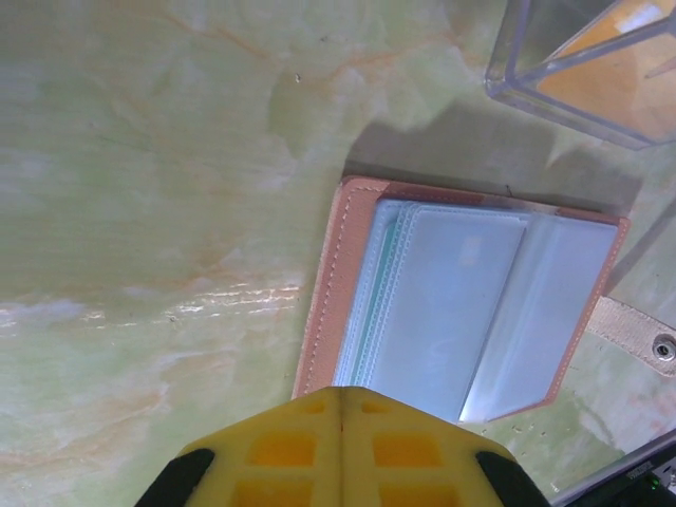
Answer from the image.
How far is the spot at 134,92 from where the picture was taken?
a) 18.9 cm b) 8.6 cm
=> b
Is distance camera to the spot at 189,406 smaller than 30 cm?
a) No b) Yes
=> b
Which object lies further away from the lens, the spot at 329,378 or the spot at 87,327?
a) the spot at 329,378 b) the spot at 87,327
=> a
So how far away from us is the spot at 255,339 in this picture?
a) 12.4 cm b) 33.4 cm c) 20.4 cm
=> a
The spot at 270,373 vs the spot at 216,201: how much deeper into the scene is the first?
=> 2.9 cm
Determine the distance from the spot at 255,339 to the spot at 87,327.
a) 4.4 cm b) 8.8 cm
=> a
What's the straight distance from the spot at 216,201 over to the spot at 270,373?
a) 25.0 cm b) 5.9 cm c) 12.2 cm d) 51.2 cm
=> b
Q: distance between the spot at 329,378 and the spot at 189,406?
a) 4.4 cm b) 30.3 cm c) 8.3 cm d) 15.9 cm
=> a
